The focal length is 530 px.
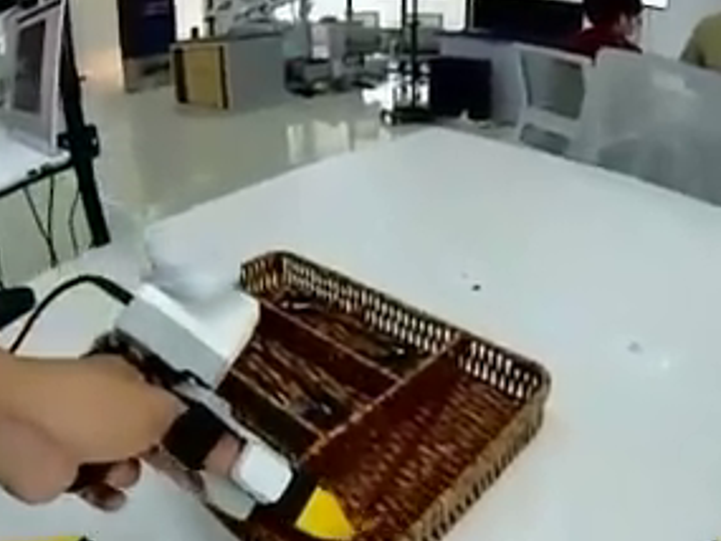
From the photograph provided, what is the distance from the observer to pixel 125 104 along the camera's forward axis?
6.057m

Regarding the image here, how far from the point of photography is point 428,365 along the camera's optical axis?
0.442 meters

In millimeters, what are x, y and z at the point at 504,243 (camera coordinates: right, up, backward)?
(213, 41, -771)

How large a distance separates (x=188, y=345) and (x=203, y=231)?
57.3 centimetres

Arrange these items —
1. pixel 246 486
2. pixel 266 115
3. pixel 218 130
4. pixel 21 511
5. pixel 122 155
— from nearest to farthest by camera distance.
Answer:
pixel 246 486 < pixel 21 511 < pixel 122 155 < pixel 218 130 < pixel 266 115

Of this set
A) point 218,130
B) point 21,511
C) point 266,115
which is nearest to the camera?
point 21,511

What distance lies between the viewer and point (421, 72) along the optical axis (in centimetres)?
510.2

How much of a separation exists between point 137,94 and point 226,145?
10.913 ft

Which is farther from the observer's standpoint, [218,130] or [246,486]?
[218,130]

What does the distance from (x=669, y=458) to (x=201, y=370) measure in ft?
1.292

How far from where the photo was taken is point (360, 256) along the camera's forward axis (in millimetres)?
736

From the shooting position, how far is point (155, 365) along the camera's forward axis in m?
0.262

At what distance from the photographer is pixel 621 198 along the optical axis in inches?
36.93

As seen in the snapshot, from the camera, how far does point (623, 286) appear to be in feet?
2.199

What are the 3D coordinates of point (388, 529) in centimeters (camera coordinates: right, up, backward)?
(1.8, -18.2, -34.4)

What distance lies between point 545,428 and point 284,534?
24.7 centimetres

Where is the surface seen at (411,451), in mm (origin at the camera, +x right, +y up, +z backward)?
(40, -144, -409)

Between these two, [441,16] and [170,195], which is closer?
[170,195]

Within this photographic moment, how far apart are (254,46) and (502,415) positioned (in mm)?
5320

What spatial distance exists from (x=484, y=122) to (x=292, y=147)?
172.8 cm

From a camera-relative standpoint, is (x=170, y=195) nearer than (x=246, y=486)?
No

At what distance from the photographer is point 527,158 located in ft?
3.767

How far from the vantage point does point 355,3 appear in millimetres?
6104
